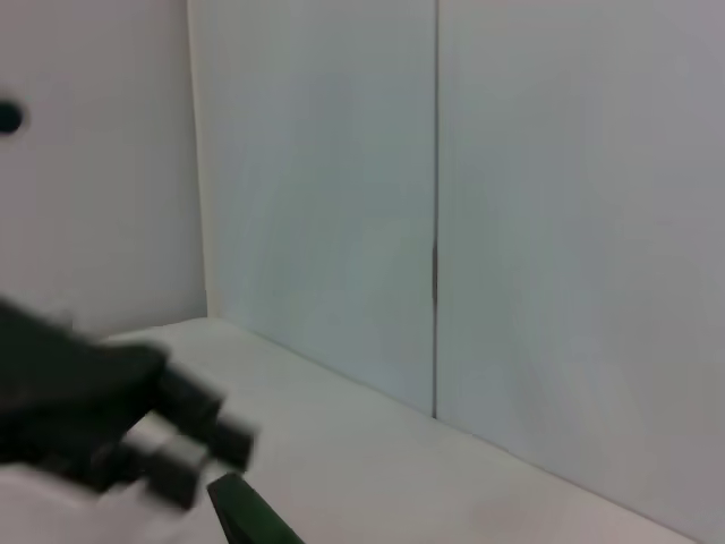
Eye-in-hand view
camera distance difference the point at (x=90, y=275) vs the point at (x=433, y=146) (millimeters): 226
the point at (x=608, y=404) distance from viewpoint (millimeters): 470
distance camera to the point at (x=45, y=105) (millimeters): 706
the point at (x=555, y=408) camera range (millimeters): 505
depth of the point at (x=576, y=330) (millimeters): 478
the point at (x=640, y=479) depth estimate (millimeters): 465
